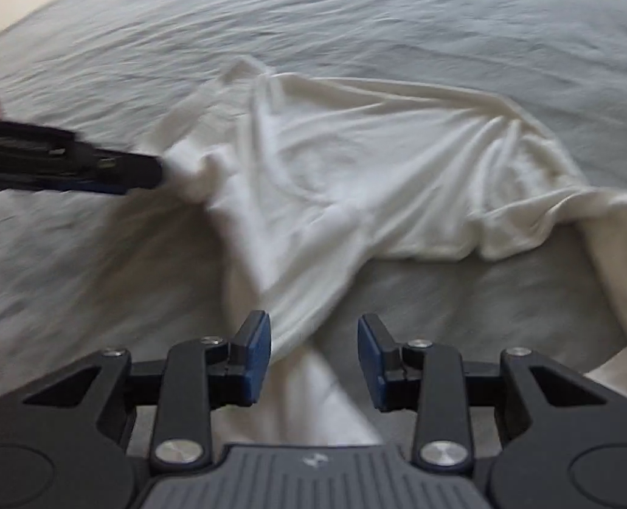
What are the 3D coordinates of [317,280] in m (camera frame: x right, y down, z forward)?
(0.002, 0.014, 0.248)

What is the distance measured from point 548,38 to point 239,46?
0.35 m

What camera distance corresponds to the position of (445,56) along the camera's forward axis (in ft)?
1.31

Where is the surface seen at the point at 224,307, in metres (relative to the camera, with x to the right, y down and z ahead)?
(-0.050, 0.030, 0.249)

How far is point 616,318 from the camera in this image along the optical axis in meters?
0.20

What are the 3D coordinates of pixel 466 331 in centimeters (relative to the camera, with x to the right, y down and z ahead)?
(7.6, 3.9, 21.5)

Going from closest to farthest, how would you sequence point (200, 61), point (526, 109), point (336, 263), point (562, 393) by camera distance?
1. point (562, 393)
2. point (336, 263)
3. point (526, 109)
4. point (200, 61)

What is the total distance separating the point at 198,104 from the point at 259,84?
6.1cm

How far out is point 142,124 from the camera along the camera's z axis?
1.307 ft

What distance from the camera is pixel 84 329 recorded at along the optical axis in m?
0.25

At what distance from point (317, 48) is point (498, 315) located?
350 mm

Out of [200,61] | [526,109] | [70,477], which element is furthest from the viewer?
[200,61]

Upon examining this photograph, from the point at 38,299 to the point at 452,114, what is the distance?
34.0 centimetres

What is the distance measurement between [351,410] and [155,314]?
4.95 inches

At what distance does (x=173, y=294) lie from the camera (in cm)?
26.0

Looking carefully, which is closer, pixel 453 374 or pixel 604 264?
pixel 453 374

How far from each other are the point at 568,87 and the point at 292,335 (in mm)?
327

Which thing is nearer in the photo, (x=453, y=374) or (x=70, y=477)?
(x=70, y=477)

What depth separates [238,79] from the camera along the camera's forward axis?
41.1 centimetres

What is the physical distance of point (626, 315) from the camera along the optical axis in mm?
197

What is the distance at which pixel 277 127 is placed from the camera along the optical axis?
35.7 centimetres

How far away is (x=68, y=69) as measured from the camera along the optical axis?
21.97 inches

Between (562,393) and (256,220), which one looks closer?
(562,393)
